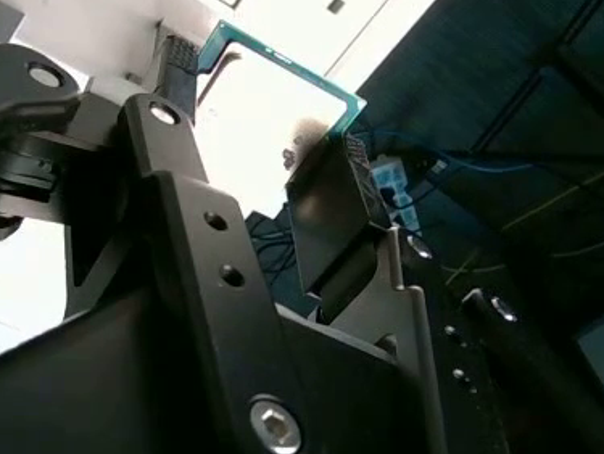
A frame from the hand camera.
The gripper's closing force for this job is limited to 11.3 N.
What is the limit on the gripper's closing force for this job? The closing force is limited to 11.3 N.
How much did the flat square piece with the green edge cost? I can't tell its price from the photo.
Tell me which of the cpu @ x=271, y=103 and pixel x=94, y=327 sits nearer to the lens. pixel x=94, y=327
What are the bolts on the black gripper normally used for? Holding its parts together
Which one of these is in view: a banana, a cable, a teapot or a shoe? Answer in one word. Cable
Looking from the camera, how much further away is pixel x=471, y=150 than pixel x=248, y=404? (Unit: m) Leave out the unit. 1.318
